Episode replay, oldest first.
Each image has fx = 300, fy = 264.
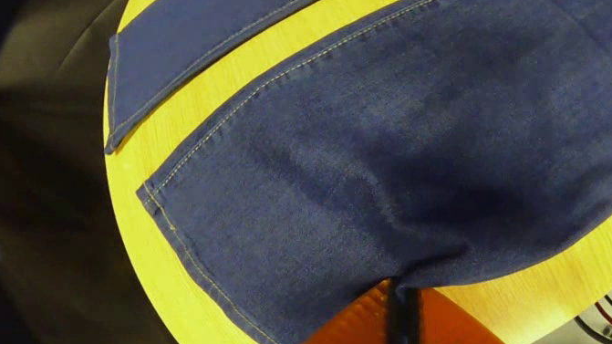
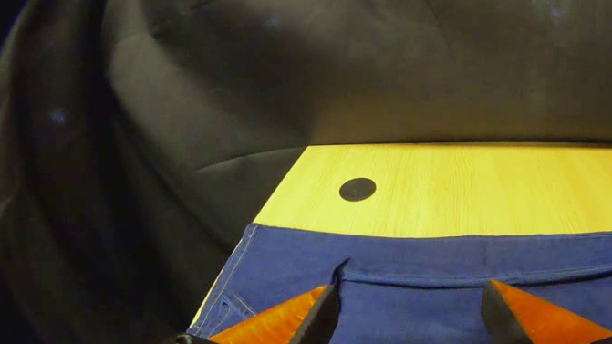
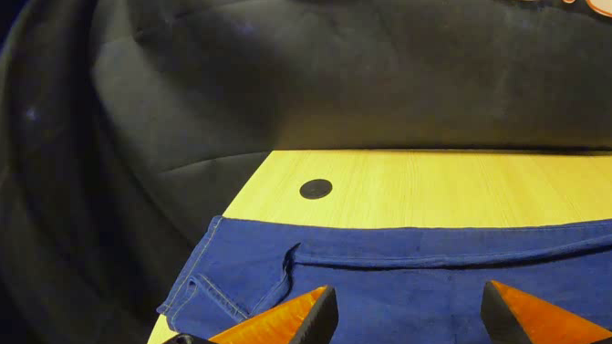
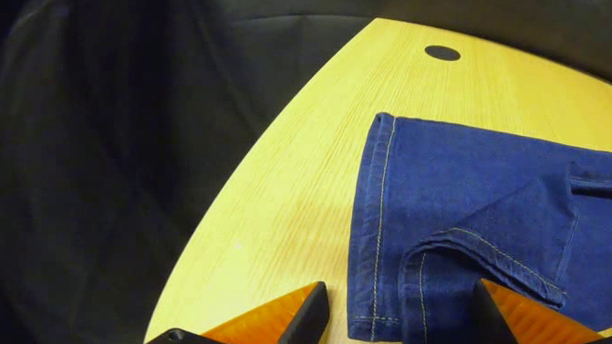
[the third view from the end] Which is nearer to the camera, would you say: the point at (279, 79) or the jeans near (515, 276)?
The jeans near (515, 276)

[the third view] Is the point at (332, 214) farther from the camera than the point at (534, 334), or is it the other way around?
The point at (332, 214)

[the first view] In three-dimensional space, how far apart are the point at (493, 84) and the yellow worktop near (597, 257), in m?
Roughly 0.120 m

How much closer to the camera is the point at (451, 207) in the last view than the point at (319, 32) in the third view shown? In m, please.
0.239 m

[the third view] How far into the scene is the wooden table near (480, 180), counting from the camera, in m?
Roughly 0.383 m

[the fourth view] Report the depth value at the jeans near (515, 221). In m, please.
Roughly 0.147 m

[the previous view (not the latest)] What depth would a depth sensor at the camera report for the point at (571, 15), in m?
Roughly 0.233 m

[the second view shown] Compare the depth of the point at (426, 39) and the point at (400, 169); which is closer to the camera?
The point at (426, 39)

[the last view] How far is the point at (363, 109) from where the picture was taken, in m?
Roughly 0.258 m

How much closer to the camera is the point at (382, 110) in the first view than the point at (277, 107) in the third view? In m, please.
0.388 m

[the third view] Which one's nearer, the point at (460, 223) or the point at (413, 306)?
The point at (413, 306)

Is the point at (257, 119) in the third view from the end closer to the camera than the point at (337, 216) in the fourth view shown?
Nope

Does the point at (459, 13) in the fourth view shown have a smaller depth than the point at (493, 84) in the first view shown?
Nope

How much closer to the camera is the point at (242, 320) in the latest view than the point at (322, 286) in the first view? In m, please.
0.026 m

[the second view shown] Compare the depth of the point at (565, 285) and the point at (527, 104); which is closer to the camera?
The point at (565, 285)

